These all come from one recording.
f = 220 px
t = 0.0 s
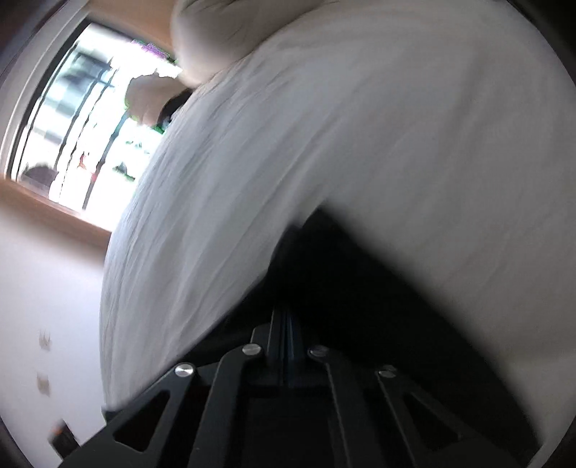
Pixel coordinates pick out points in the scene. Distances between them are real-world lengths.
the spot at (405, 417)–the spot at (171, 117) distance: 208.7 centimeters.
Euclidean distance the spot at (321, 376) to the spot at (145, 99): 207.2 centimeters.
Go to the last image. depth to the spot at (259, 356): 7.6 centimeters.
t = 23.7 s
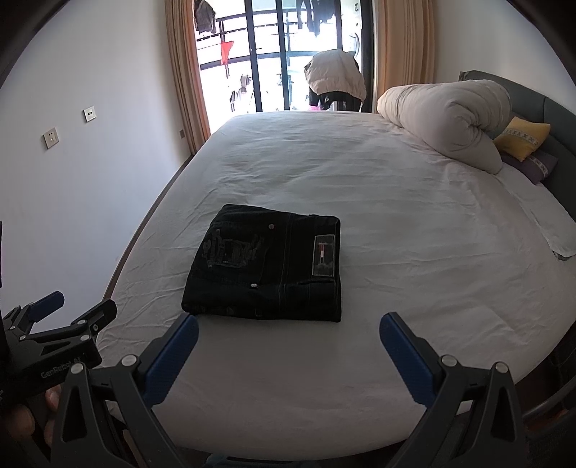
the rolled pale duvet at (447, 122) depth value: 64.1 centimeters.
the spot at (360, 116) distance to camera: 120.1 centimeters.
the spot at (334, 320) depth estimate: 31.0 centimeters.
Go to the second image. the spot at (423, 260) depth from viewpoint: 37.7 centimeters.
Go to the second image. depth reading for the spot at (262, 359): 27.6 centimeters.
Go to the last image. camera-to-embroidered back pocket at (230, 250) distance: 38.9 centimeters.
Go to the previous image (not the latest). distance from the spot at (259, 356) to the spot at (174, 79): 206.0 centimeters.
